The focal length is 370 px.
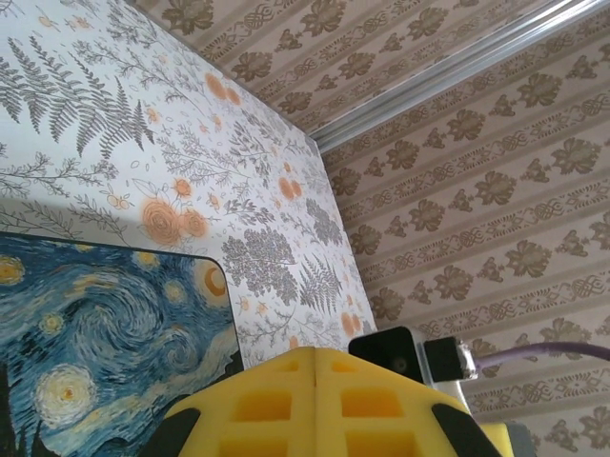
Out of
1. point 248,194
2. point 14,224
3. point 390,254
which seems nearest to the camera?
point 14,224

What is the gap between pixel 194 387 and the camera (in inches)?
7.97

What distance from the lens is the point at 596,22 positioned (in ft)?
2.140

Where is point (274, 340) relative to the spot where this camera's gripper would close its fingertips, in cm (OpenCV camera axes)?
(-3.9, 8.9, 31.8)

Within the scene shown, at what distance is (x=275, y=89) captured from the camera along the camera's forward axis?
0.684 meters

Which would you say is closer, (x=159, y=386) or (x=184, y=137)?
(x=159, y=386)

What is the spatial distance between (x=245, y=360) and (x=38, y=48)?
316mm

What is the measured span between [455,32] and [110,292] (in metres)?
0.726

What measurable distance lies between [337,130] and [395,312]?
41.4 centimetres

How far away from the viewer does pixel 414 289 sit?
0.736 m

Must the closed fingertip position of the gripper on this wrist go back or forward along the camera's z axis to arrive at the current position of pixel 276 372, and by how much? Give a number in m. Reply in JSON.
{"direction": "back", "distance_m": 0.017}

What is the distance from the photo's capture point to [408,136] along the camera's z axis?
785 mm

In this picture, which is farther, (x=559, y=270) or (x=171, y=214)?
(x=559, y=270)

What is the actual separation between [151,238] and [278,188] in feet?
0.917

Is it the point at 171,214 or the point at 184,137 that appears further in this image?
the point at 184,137

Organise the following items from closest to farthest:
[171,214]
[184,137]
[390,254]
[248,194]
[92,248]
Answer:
[92,248], [171,214], [184,137], [248,194], [390,254]

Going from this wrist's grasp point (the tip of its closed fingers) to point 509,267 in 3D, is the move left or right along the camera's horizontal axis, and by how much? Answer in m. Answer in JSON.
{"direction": "right", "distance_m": 0.360}

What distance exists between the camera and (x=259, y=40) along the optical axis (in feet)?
1.861

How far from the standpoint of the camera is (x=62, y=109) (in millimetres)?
286

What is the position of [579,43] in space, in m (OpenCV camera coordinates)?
(0.486, -0.334, 0.660)

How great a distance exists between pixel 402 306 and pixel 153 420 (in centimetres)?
62.8

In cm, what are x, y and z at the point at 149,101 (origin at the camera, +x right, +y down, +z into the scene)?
(-16.4, -13.2, 38.0)

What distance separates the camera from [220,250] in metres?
0.390

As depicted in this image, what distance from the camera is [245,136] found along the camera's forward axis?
1.771 ft

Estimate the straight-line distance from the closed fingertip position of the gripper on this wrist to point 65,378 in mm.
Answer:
117

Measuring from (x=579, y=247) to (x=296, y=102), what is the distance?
0.568 m

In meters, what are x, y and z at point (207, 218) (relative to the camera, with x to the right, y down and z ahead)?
(-0.106, -0.011, 0.391)
